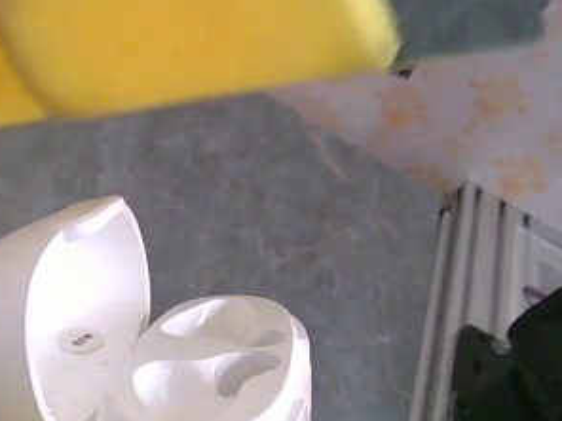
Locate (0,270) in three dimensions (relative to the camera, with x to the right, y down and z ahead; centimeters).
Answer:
(-2.8, 0.6, 7.1)

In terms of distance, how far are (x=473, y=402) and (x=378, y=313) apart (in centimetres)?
10.3

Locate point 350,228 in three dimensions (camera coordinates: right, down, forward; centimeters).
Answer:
(6.1, 1.7, 68.5)

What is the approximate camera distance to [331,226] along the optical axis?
2.211ft

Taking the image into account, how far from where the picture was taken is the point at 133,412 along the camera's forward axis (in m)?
0.069

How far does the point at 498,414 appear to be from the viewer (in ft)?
1.793

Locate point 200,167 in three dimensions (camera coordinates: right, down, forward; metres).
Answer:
(-0.071, -0.037, 0.644)

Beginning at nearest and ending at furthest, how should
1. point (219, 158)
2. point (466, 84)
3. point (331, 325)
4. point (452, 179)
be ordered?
point (331, 325) → point (219, 158) → point (466, 84) → point (452, 179)

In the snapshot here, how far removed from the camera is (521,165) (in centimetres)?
80.8

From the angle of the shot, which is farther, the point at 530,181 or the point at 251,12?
the point at 530,181

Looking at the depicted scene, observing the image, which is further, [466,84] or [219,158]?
[466,84]

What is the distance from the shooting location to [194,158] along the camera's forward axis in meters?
0.651

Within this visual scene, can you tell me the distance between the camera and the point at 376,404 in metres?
0.561

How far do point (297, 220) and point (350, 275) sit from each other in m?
0.066

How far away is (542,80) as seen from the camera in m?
0.749

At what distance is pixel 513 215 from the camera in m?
0.824

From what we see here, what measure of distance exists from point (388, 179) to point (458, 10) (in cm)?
68.5

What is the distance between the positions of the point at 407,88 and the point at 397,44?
0.726 metres

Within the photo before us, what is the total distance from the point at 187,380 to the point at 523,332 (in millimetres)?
482

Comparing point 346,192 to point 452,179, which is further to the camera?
point 452,179

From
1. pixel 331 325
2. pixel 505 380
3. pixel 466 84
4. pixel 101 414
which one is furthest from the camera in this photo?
pixel 466 84

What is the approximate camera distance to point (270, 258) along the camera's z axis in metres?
0.611

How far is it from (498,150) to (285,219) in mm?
276
